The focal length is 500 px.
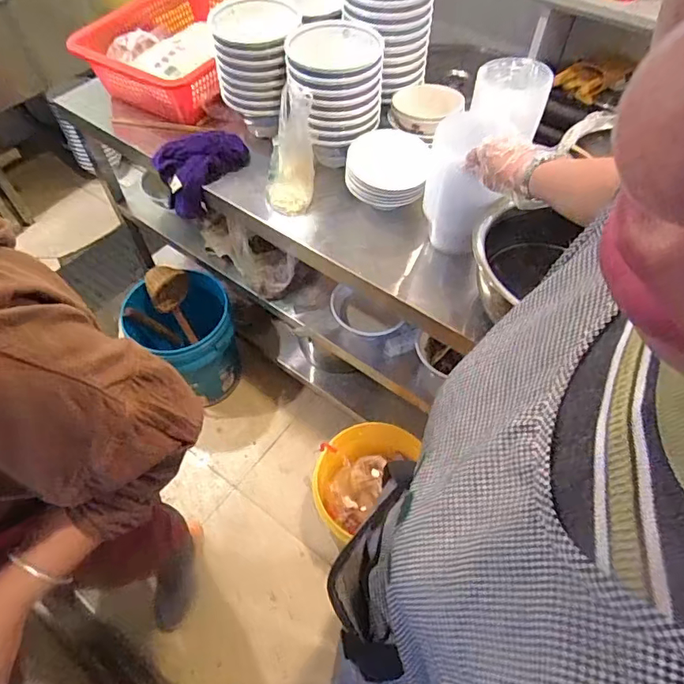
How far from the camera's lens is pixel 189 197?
1.102m

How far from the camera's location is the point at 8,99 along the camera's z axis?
1.769 meters

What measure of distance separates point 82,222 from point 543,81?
1815 mm

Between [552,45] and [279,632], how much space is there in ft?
5.538

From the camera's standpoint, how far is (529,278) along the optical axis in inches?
35.25

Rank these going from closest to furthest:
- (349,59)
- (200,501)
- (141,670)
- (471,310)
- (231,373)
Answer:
1. (471,310)
2. (349,59)
3. (141,670)
4. (200,501)
5. (231,373)

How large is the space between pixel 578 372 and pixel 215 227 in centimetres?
129.8

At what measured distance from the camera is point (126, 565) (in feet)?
2.924

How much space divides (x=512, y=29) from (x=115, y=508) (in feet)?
5.809

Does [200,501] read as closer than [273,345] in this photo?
Yes

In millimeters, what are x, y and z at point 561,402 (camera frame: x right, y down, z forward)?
(109, 30, 249)

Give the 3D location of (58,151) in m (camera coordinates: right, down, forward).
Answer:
(-1.146, -0.770, 2.018)

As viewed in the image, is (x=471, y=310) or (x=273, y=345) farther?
(x=273, y=345)

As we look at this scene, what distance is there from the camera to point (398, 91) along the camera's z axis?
1.042m

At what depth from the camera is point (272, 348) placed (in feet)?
5.276

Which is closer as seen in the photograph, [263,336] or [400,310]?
[400,310]

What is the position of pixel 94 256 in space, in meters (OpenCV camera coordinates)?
(-0.955, -0.330, 1.928)

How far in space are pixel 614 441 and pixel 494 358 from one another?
120 millimetres

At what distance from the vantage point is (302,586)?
1.319 meters

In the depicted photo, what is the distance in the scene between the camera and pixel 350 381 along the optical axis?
4.912 feet

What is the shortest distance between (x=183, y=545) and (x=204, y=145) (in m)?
0.816

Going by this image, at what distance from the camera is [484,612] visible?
0.735 ft

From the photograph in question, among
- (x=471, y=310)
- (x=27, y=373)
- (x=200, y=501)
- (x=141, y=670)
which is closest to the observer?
(x=27, y=373)
